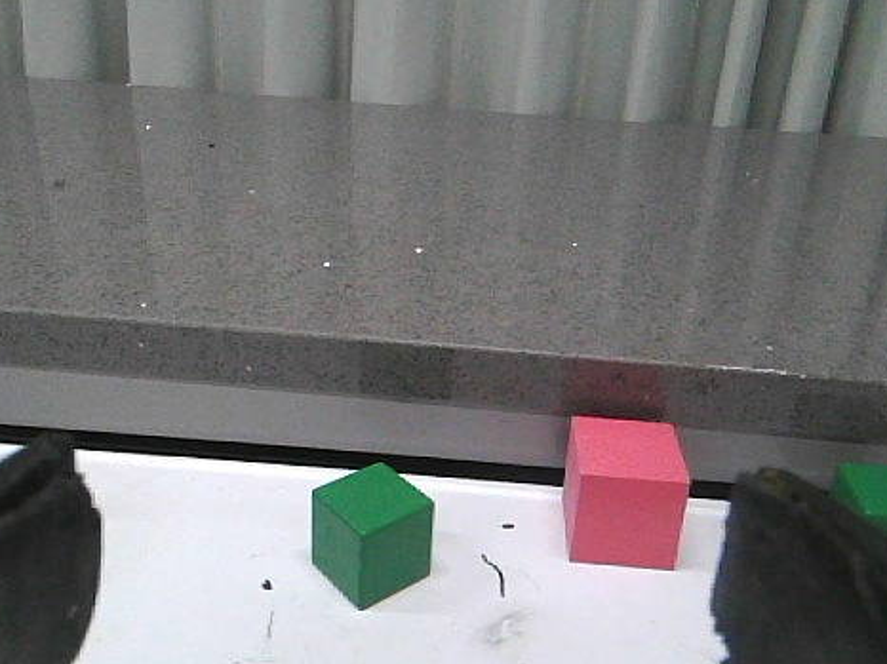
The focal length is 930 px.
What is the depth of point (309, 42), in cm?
113.5
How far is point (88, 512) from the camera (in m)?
0.094
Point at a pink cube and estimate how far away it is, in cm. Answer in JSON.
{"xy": [627, 470], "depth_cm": 50.6}
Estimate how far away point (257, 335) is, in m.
0.565
